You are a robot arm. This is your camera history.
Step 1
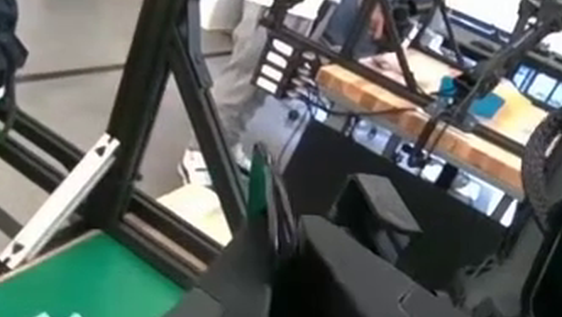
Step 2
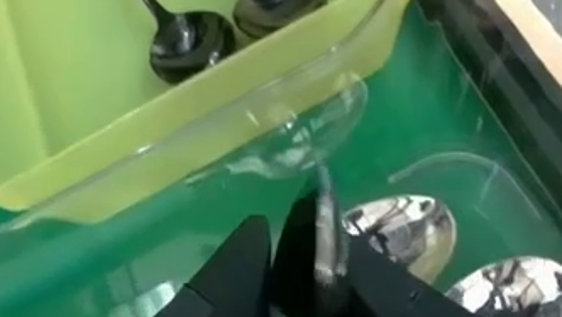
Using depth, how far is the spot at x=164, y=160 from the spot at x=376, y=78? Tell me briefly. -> Estimated: 0.098 meters.
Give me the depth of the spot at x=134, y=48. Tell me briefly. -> Maybe 0.278 meters.
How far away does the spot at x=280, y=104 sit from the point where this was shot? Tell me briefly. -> Estimated at 0.226 meters.
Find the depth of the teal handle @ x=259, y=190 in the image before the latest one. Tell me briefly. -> I'd estimate 0.102 meters.
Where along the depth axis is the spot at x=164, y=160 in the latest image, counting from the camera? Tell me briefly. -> Roughly 0.218 meters.
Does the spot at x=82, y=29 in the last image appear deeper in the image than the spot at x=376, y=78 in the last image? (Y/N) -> Y
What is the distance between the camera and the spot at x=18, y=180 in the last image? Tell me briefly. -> The spot at x=18, y=180 in the last image sits about 0.181 meters away.
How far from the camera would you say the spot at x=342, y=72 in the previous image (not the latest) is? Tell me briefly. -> Close to 1.638 meters.
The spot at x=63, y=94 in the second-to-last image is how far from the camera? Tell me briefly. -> About 2.912 meters.
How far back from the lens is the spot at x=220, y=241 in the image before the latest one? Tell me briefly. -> About 0.638 meters from the camera.
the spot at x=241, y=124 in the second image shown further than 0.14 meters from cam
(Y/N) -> Y
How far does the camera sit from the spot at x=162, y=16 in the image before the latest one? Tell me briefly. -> Estimated at 0.519 meters.
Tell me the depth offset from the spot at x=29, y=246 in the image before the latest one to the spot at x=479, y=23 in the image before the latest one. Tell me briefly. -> 3.053 meters.
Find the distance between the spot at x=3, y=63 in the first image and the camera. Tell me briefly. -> It's 0.612 meters away.
